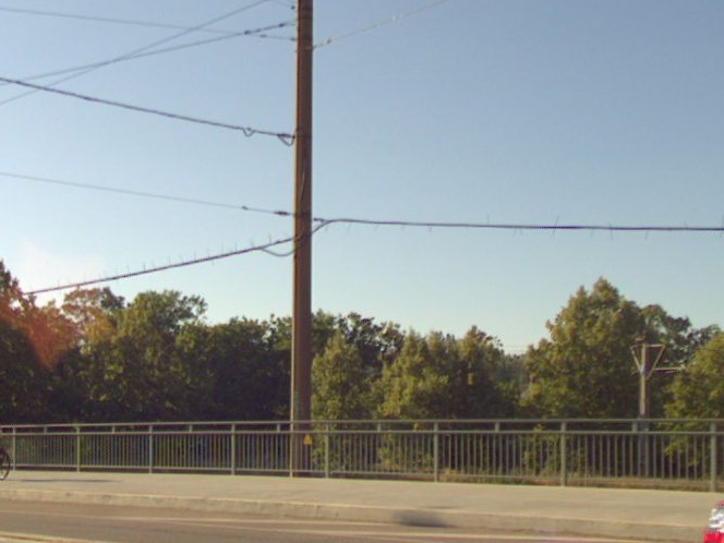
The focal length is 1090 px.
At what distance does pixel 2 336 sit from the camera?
60751 millimetres

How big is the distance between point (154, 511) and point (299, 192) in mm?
8503

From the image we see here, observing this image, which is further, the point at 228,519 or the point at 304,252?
the point at 304,252

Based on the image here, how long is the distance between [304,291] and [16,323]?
142 feet

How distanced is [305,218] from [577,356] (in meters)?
44.9

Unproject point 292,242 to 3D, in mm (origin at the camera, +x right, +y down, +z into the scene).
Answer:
(-1613, -632, 25057)

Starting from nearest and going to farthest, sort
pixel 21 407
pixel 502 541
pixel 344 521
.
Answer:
pixel 502 541 < pixel 344 521 < pixel 21 407

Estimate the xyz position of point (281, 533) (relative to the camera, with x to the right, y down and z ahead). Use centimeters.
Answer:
(-114, 365, 1542)

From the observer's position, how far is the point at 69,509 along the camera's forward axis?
20.0 meters

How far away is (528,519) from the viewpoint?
632 inches

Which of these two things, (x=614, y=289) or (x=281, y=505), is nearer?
(x=281, y=505)

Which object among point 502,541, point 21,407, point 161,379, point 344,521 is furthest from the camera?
point 161,379

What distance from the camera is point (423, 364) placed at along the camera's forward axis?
212 ft

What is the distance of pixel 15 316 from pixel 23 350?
292 centimetres

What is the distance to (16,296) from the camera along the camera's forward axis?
62.4 meters

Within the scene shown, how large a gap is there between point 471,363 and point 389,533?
157ft

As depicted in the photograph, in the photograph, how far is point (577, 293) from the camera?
67.5 m

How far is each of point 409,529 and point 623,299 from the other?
5179 centimetres

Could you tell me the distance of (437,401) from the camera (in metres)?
63.1

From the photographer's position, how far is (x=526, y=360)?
2648 inches

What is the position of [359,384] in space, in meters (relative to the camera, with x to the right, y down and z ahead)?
(-0.18, 4.88, 48.95)

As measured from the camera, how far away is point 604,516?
1594 centimetres

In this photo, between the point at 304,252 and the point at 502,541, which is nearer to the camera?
the point at 502,541
